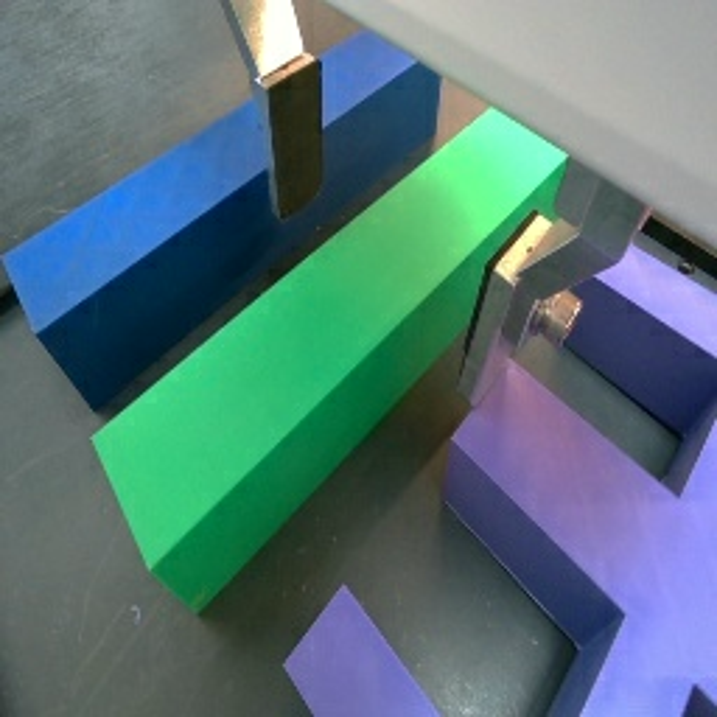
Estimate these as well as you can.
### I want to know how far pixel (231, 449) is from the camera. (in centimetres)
12.0 cm

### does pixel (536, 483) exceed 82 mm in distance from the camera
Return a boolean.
true

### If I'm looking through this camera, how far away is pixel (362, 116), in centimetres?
19.8 cm

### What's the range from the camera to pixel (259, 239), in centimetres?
18.8 cm

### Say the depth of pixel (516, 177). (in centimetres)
16.8 cm

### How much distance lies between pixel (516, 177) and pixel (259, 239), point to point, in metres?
0.106 m

